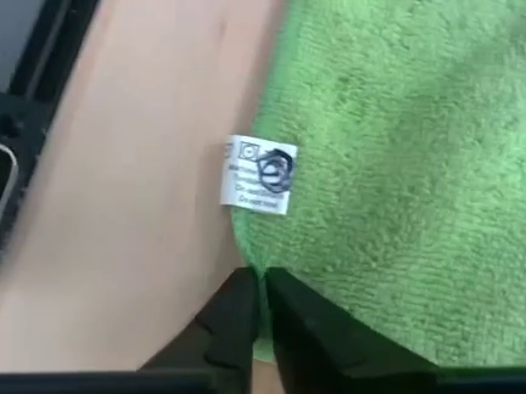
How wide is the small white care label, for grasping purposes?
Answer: Roughly 1.8 centimetres
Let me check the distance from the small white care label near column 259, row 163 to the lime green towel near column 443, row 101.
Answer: Roughly 5.1 centimetres
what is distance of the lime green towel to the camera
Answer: Roughly 10.3 centimetres
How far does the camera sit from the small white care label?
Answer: Roughly 10.4 centimetres
